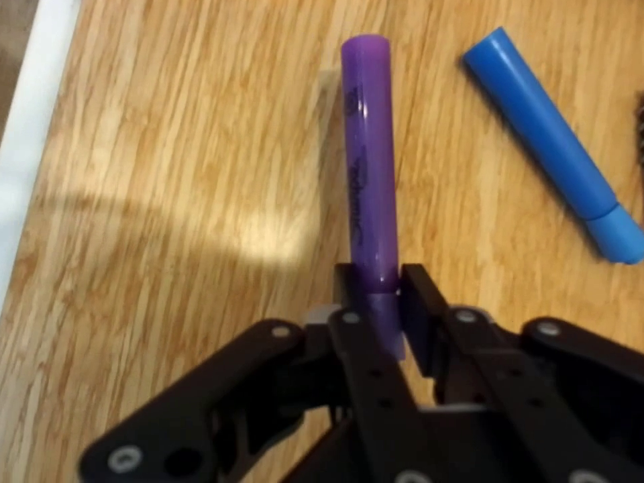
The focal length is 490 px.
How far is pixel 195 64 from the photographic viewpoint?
0.192 metres

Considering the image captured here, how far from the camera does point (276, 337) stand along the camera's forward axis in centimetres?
11.6

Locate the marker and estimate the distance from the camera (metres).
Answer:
(371, 161), 0.168 metres

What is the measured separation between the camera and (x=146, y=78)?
0.614 ft

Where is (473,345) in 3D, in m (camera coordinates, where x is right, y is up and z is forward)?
(0.035, -0.024, 0.116)

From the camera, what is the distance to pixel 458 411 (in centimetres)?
9.8

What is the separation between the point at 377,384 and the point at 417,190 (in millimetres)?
135

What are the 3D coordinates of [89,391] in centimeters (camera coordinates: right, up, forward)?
(-8.7, -5.6, 17.8)

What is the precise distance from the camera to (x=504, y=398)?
0.301 ft

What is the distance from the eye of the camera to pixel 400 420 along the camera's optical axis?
0.084 metres

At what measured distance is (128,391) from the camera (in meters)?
0.181

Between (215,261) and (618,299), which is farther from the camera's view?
(618,299)

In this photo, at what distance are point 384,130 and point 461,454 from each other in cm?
11.2

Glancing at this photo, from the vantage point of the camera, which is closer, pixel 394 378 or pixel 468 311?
pixel 394 378

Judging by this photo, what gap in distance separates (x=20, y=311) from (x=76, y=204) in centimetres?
4.4

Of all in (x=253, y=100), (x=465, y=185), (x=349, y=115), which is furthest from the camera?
(x=465, y=185)

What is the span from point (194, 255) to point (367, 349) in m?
0.103

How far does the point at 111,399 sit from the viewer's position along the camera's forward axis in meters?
0.180
